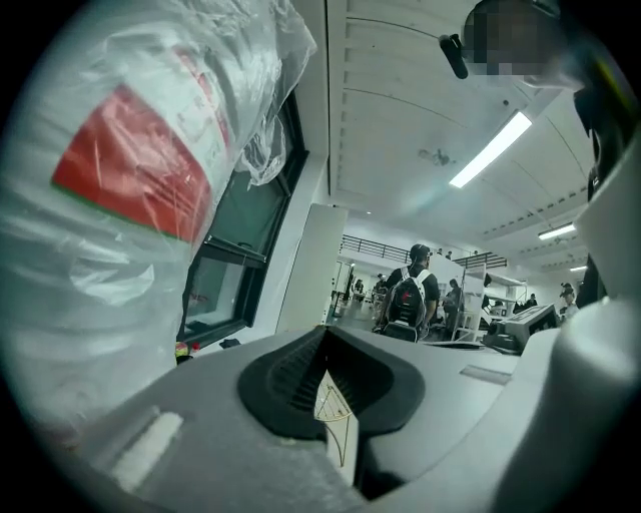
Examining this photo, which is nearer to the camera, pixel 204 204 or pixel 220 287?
pixel 204 204

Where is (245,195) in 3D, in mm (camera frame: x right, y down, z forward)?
(-572, -421, 1007)

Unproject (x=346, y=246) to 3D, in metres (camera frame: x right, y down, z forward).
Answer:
(1.046, -0.276, 6.979)

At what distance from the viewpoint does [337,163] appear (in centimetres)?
225.4

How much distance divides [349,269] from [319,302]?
86.2cm

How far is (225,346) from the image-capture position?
2.997ft

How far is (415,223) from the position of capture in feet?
11.12

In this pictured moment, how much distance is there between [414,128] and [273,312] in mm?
2573

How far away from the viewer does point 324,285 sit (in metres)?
1.51

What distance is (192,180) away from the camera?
8.5 centimetres

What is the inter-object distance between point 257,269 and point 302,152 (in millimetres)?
1601

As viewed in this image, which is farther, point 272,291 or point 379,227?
point 379,227

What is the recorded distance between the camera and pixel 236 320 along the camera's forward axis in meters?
1.36

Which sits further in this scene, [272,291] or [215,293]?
[272,291]

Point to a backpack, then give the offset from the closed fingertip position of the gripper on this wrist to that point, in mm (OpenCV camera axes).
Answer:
[409, 301], offset (772, 387, 1131)

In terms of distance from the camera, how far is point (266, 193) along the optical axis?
130.4cm

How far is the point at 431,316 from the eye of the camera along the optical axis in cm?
118.0

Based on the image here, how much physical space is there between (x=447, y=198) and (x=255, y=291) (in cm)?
328.5

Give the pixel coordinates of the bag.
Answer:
(131,159)
